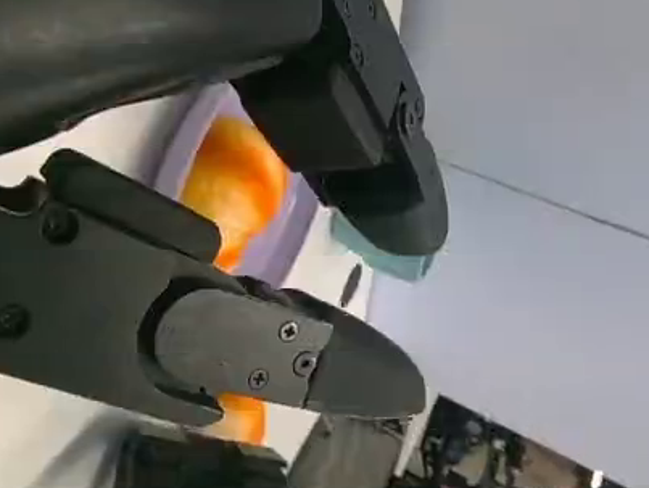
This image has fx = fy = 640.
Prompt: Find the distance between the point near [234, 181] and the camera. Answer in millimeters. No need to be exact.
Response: 320

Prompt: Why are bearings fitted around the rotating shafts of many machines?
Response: Bearings support the shaft and reduce friction so that it can turn smoothly.

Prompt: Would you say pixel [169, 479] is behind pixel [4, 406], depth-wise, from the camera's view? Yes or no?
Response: Yes.

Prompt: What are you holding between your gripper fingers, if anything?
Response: Nothing is held between the gripper fingers.

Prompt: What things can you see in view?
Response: Black gripper fingers, a lavender dish, orange items, a teal object

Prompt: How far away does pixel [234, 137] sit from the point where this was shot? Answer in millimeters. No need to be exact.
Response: 324

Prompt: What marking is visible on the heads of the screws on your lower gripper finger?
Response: Cross-shaped recesses

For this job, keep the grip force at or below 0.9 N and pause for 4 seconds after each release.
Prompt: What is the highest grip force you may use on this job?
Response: The highest grip force allowed is 0.9 N.

